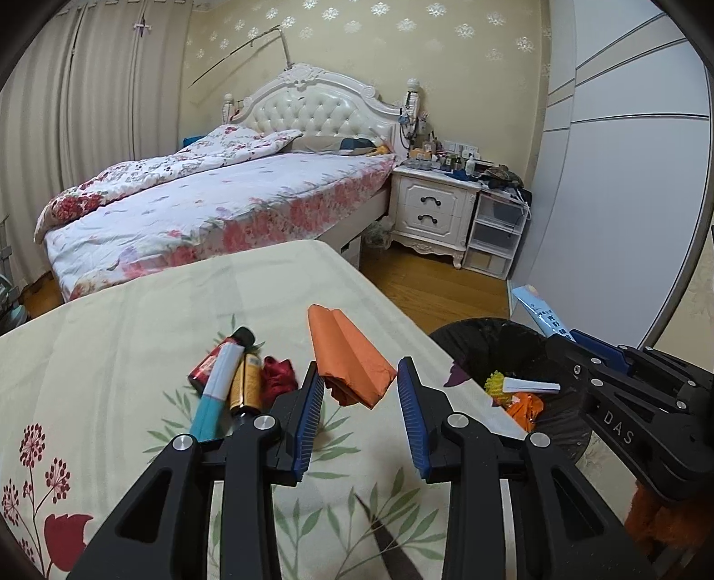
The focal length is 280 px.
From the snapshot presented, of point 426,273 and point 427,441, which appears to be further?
point 426,273

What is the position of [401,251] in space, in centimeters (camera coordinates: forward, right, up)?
(180.6, 28.9, 25.4)

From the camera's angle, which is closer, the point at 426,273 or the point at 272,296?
the point at 272,296

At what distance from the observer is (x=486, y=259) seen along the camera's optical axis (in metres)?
1.63

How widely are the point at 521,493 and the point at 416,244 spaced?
5.709 ft

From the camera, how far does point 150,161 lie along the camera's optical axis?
135.6cm

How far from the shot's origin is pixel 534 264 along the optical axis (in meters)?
1.11

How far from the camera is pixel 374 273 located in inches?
61.66

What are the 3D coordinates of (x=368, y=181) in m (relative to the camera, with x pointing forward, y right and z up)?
(1.286, 0.054, 0.526)

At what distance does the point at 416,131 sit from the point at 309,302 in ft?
6.08

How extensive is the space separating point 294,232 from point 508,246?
4.369 ft

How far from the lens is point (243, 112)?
6.807ft

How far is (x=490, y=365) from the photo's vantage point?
394 millimetres

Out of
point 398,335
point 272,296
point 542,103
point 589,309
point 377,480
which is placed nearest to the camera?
point 377,480

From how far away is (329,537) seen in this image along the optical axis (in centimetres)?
11.2

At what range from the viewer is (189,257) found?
50.8cm

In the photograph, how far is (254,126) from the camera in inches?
81.85

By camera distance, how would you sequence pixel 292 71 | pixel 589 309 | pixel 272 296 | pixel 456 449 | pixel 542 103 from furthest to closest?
pixel 292 71 → pixel 542 103 → pixel 589 309 → pixel 272 296 → pixel 456 449

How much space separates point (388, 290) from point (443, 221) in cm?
57.0

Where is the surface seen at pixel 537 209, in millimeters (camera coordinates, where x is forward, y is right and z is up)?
(1241, 976, 447)

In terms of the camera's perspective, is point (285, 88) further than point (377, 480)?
Yes

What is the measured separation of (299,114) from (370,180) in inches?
46.26

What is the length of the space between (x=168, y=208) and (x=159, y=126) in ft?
8.02
